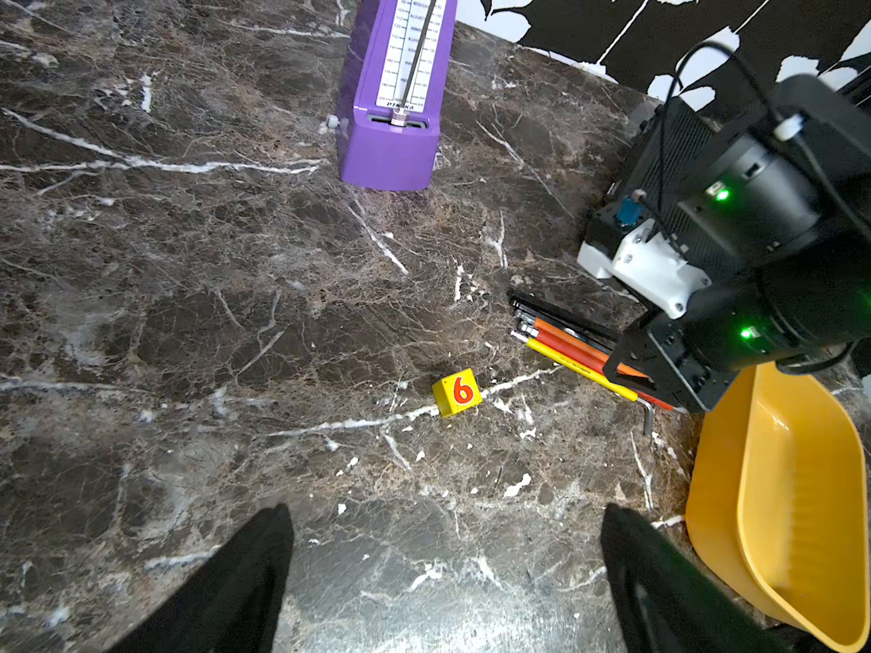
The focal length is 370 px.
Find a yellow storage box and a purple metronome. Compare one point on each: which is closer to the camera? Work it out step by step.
Yellow storage box: at (778, 491), depth ~ 42.6 cm
Purple metronome: at (393, 82), depth ~ 29.4 cm
Comparison: 29.4 < 42.6
Closer: purple metronome
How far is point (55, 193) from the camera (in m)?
0.266
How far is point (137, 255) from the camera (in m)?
0.272
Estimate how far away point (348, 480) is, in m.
0.271
